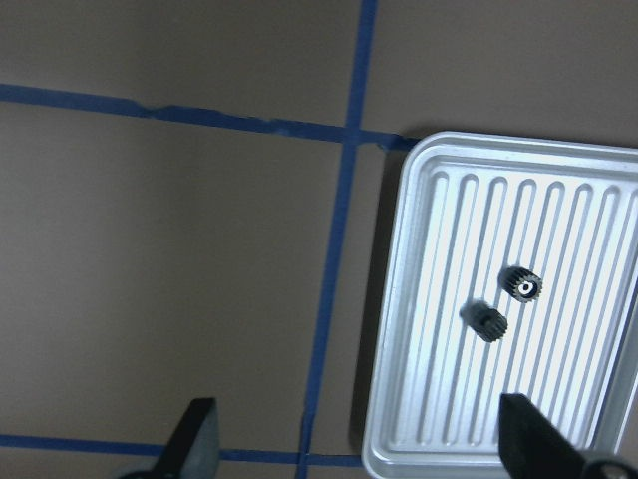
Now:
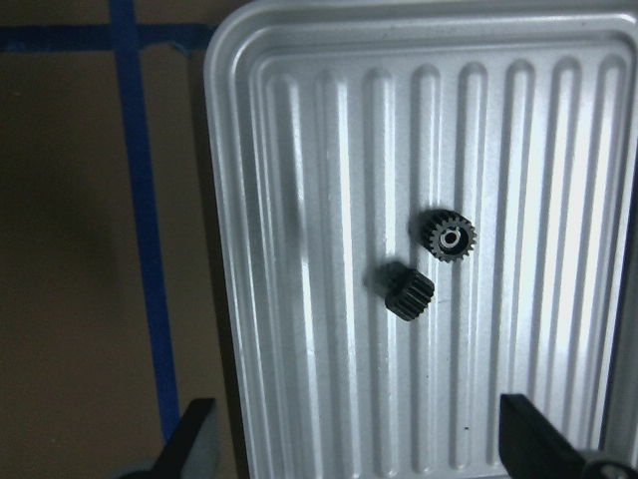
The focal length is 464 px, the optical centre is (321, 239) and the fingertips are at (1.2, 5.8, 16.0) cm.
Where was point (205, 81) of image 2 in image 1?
[401, 173]
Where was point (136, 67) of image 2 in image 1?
[353, 155]
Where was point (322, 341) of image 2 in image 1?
[427, 344]
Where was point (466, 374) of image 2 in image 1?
[514, 382]
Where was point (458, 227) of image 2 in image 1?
[532, 281]
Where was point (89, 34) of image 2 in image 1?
[329, 131]
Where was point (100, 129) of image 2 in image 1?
[320, 189]
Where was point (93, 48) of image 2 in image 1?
[329, 140]
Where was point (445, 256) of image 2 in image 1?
[520, 299]
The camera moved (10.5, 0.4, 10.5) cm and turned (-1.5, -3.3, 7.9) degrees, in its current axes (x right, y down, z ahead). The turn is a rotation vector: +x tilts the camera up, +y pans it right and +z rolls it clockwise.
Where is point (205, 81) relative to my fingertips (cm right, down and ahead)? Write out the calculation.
Same point in image 1: (401, 173)
Lens distortion: small
With the camera's turn undone = (401, 173) rotated by (1.5, 3.3, -7.9) degrees = (418, 147)
Disparity in x = 418 − 205 = 213 px
Pixels from centre = 418 − 321 = 97 px
Depth = (focal length × move right − pixels from centre × move ahead) ÷ disparity = (464 × 10.5 − 97 × 10.5) ÷ 213 = (4872 − 1018.5) ÷ 213 = 3853.5 ÷ 213 = 18.1 cm
Right of the camera = (x − centre x) × depth ÷ focal length = (205 − 321) × 18.1 ÷ 464 = -4.5 cm
Down from the camera = (y − centre y) × depth ÷ focal length = (81 − 239) × 18.1 ÷ 464 = -6.2 cm
From the fingertips = (right, down, depth) − fingertips = (-4.5, -6.2, 18.1) − (1.2, 5.8, 16.0) = (-5.7, -12.0, 2.1) cm
Between the fingers? no
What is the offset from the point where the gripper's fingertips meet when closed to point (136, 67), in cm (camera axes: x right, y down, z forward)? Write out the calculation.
Same point in image 1: (353, 155)
Lens distortion: small
With the camera's turn undone = (353, 155) rotated by (1.5, 3.3, -7.9) degrees = (367, 136)
Disparity in x = 367 − 136 = 231 px
Pixels from centre = 367 − 321 = 46 px
Depth = (focal length × move right − pixels from centre × move ahead) ÷ disparity = (464 × 10.5 − 46 × 10.5) ÷ 231 = (4872 − 483) ÷ 231 = 4389 ÷ 231 = 19.0 cm
Right of the camera = (x − centre x) × depth ÷ focal length = (136 − 321) × 19.0 ÷ 464 = -7.6 cm
Down from the camera = (y − centre y) × depth ÷ focal length = (67 − 239) × 19.0 ÷ 464 = -7.0 cm
From the fingertips = (right, down, depth) − fingertips = (-7.6, -7.0, 19.0) − (1.2, 5.8, 16.0) = (-8.8, -12.8, 3.0) cm
Between the fingers? no
